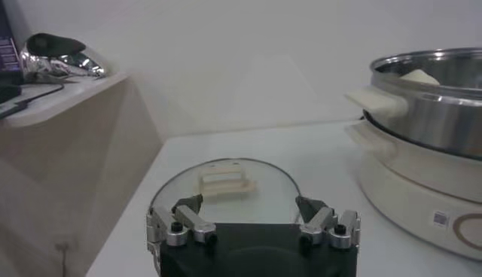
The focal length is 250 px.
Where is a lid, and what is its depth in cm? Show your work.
Location: (250, 191)
Edges: (160, 189), (298, 191)
Size in pixels = √((298 − 160)² + (191 − 189)²) = 138 px
Real size ≈ 28.4 cm
Depth = focal length × real size / size in pixels = 250 × 28.4 / 138 = 51.4 cm
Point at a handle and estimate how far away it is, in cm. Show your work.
Location: (387, 105)
Edges: (352, 92), (405, 112)
Size in pixels = √((405 − 352)² + (112 − 92)²) = 57 px
Real size ≈ 7.5 cm
Depth = focal length × real size / size in pixels = 250 × 7.5 / 57 = 32.9 cm
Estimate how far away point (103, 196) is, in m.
0.875
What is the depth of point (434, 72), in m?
0.432
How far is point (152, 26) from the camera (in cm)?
63.0
